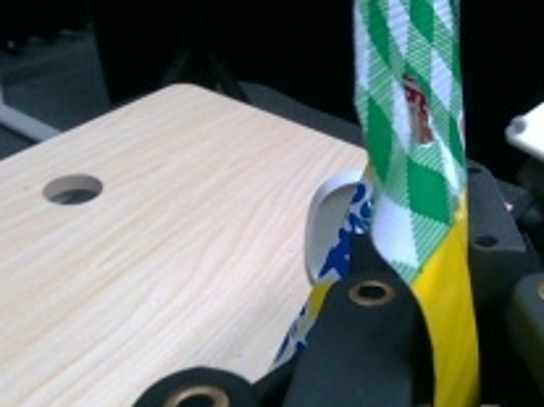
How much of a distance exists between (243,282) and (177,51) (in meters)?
1.369

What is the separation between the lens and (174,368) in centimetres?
41.4

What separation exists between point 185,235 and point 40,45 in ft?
6.913

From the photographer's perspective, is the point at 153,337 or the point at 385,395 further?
the point at 153,337

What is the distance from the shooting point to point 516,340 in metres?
0.068

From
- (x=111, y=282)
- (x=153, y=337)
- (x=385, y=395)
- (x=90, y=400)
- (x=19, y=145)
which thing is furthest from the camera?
(x=19, y=145)

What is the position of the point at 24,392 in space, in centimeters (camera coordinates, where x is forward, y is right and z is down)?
(39.7, -14.9, 11.7)

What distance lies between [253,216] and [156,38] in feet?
4.189

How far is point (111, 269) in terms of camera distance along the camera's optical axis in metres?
0.488

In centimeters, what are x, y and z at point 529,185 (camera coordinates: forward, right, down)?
(21.5, 10.3, -0.7)

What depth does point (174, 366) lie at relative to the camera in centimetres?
41.5

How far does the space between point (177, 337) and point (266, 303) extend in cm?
7.2

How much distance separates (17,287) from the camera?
1.532ft

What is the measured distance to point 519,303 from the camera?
0.223 ft

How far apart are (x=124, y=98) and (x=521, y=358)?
70.92 inches

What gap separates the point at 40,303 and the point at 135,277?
6.6 centimetres

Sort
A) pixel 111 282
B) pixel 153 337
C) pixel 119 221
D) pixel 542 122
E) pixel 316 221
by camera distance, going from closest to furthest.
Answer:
pixel 542 122, pixel 316 221, pixel 153 337, pixel 111 282, pixel 119 221

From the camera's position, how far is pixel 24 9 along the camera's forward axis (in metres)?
2.312

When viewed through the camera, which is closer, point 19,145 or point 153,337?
point 153,337

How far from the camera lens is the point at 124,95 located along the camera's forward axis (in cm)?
177.4

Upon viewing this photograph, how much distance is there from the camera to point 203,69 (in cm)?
170.2

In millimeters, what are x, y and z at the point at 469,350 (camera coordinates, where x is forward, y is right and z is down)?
(69, 25, 18)

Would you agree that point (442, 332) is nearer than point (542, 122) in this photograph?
Yes
